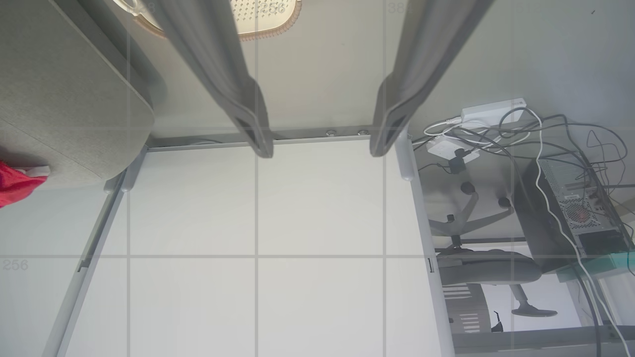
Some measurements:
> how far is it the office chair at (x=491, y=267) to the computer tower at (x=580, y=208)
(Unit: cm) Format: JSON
{"answer_cm": 50.6}
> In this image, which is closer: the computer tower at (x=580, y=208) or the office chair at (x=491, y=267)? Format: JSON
{"answer": "computer tower"}
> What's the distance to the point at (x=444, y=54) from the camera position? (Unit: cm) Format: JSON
{"answer_cm": 6.1}
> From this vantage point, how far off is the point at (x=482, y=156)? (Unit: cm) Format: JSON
{"answer_cm": 108.8}
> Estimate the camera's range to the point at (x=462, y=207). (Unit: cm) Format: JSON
{"answer_cm": 164.3}
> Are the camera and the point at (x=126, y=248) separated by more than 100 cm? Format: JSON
{"answer": false}
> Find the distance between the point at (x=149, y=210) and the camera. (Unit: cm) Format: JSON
{"answer_cm": 79.1}
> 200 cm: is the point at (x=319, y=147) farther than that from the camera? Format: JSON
{"answer": false}
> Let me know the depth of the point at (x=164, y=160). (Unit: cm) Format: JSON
{"answer_cm": 89.4}
